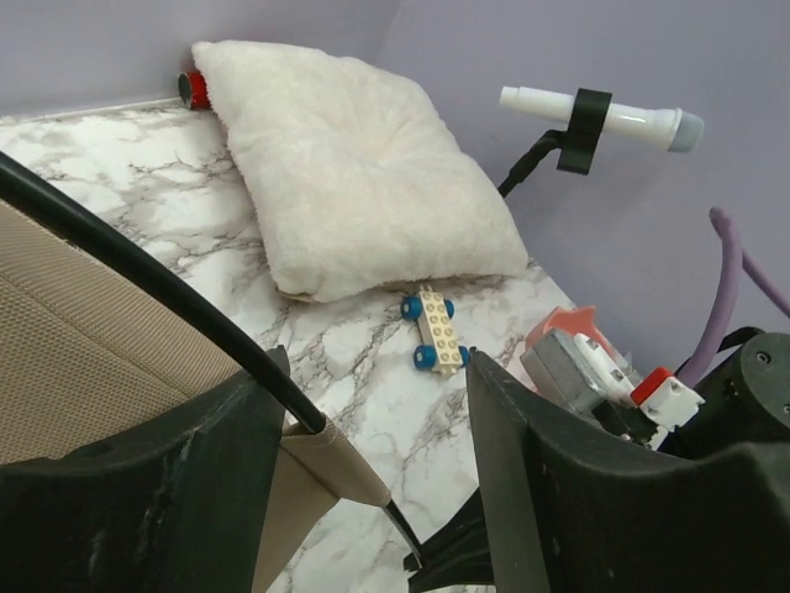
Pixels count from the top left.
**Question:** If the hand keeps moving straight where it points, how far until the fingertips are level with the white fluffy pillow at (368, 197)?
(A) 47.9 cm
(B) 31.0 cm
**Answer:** (B)

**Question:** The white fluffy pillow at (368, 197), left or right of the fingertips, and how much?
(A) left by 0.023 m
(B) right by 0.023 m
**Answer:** (A)

